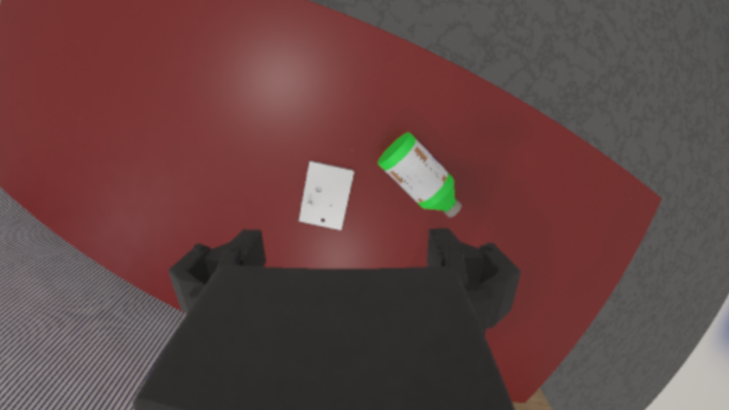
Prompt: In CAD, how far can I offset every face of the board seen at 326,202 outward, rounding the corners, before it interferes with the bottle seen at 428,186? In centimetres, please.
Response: ~4.6 cm

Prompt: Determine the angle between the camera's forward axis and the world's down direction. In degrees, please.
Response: ~19 degrees

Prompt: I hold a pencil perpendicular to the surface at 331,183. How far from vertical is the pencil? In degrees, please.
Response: ~0 degrees

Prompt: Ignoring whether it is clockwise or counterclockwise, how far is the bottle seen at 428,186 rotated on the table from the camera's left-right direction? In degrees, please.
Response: ~45 degrees

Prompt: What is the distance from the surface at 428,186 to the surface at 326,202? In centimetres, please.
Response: ~17.6 cm

